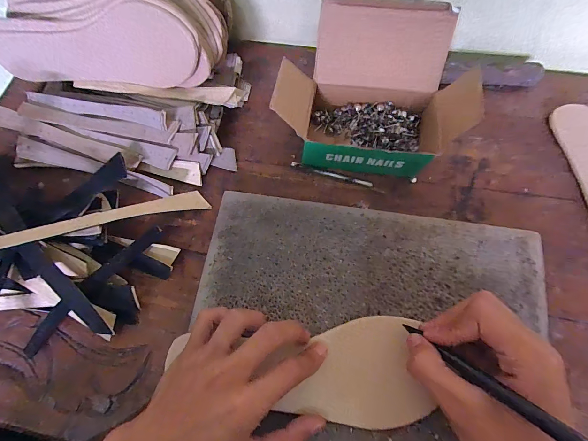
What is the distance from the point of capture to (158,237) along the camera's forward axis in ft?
0.940

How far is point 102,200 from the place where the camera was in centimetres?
29.1

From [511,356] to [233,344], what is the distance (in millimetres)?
175

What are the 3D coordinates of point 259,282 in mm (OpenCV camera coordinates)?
(-32, 55, 271)

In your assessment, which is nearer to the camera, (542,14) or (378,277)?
(378,277)

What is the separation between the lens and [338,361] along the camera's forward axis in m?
0.252

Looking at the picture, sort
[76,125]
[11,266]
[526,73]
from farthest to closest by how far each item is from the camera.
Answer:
[526,73]
[76,125]
[11,266]

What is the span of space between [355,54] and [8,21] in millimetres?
355

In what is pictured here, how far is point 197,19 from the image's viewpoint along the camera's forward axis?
11.02 inches

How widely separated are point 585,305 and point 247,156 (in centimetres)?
34.6

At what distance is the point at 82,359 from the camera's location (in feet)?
0.876

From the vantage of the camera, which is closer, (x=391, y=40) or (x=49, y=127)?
(x=391, y=40)

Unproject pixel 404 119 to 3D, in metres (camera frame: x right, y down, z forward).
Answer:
(0.114, -0.105, 0.320)

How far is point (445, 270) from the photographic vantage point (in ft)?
0.920

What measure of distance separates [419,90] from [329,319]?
0.777 ft

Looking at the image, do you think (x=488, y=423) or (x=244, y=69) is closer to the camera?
(x=488, y=423)

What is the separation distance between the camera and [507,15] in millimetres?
328

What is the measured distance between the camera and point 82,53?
30.3cm

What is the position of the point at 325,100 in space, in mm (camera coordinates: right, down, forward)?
(33, -128, 323)

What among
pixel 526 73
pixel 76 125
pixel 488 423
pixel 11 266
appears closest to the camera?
pixel 488 423

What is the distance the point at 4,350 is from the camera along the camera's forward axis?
26.6 centimetres

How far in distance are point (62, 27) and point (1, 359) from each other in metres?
0.328

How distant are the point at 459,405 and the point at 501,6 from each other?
37.4 cm
